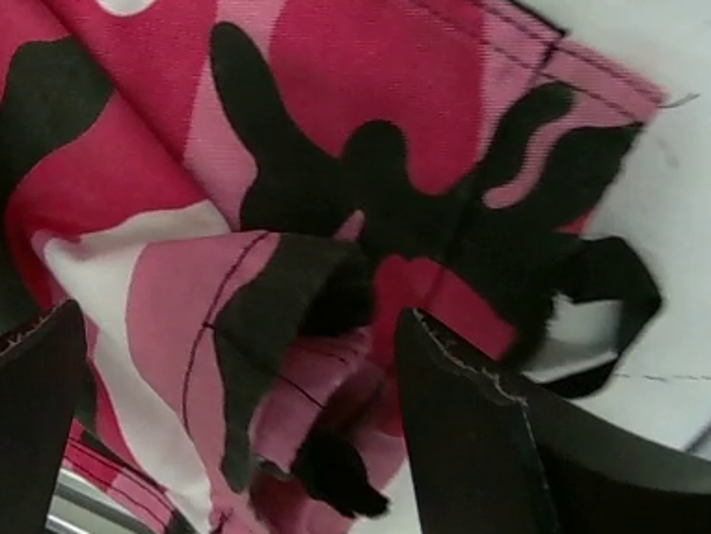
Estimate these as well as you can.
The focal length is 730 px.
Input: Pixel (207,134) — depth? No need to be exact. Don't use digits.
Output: nineteen centimetres
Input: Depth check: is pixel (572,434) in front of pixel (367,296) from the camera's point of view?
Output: yep
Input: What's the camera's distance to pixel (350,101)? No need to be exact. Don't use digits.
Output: seventeen centimetres
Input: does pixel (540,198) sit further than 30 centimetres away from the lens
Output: nope
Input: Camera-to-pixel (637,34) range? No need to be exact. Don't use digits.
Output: sixteen centimetres
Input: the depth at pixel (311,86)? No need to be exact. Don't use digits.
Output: seventeen centimetres
